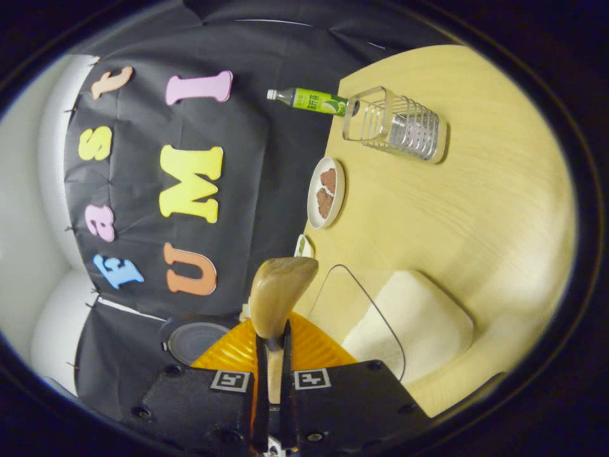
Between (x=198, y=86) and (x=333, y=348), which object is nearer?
(x=333, y=348)

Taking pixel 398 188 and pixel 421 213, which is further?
pixel 398 188

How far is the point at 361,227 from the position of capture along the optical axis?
1.363ft

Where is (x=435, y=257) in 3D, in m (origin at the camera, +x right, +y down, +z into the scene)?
(0.169, 0.039, 0.216)

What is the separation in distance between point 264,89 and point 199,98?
10.41 inches

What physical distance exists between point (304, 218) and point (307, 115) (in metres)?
0.49

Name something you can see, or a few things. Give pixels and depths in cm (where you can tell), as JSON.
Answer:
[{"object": "wire chopstick holder", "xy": [394, 124]}, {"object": "rice", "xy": [415, 324]}, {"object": "wooden spoon", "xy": [278, 295], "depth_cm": 9.4}]

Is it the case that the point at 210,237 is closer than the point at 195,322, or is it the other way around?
the point at 195,322

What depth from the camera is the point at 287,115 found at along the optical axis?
0.68m

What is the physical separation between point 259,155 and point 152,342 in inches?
50.27

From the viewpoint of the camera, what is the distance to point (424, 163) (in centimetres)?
24.5

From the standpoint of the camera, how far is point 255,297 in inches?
3.61

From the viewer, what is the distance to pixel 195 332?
14.86 inches

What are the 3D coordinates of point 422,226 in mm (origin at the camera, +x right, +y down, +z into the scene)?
(166, -3, 248)

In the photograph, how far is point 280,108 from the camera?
0.66 m

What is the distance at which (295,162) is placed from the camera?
77.4 centimetres

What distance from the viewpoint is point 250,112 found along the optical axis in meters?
0.65

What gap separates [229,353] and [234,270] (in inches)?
35.11
